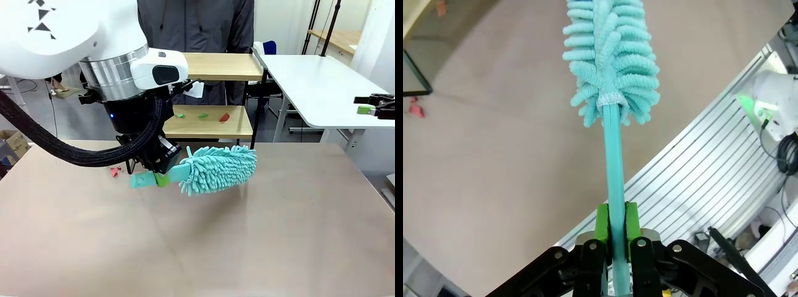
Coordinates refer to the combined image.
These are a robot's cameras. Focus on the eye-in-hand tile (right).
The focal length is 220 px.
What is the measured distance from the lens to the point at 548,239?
430mm

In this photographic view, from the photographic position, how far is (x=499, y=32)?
0.326 m

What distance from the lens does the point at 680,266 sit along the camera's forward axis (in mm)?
90

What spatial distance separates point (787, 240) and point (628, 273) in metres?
0.813

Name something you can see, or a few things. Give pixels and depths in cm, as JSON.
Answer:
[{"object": "handle", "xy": [614, 155], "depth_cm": 12.7}]

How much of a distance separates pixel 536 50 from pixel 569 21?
0.245 ft

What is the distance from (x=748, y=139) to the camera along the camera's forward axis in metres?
0.572

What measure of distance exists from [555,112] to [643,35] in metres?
0.265

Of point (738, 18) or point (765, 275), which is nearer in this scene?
point (738, 18)

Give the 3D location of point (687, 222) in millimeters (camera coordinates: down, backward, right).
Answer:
(209, -618, 251)

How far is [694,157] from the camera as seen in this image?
57.0 centimetres

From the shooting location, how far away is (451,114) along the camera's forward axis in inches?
13.81

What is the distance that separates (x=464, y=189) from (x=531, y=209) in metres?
0.149

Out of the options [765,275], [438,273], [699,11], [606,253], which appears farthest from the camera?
[438,273]

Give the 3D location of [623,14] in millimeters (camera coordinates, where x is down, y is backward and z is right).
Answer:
(-90, -127, 13)

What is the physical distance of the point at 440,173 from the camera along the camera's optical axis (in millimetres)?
375

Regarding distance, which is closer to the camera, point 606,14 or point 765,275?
point 606,14

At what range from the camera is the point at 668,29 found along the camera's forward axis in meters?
0.350
